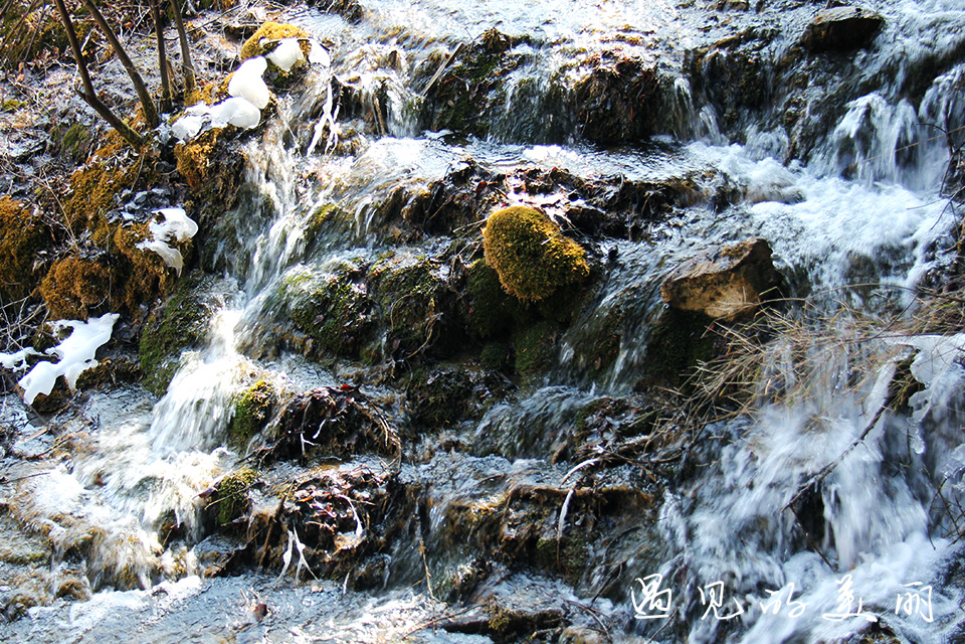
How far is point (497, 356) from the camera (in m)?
4.996
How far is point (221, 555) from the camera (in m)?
4.320
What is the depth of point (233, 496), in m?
4.512
